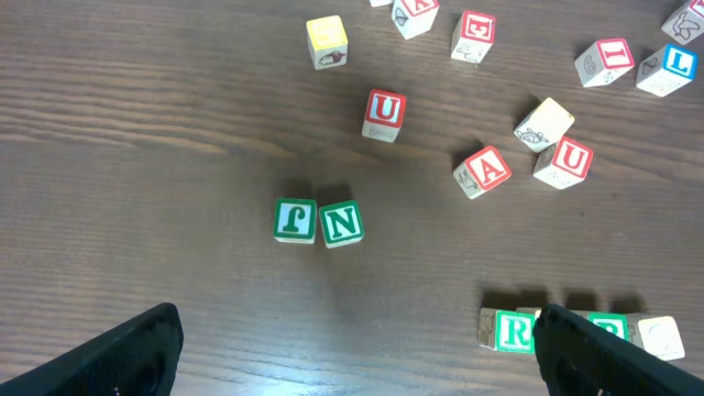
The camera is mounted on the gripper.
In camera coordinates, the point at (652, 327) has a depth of 26.5 cm.
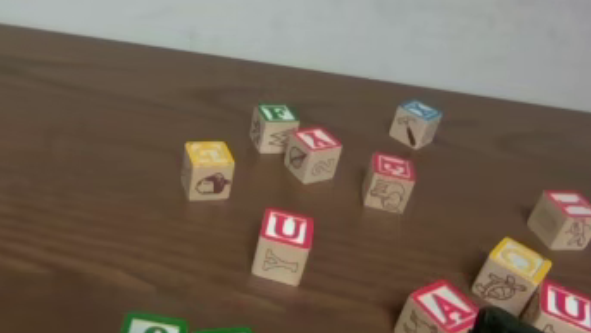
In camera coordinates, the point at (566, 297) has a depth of 34.4 cm.
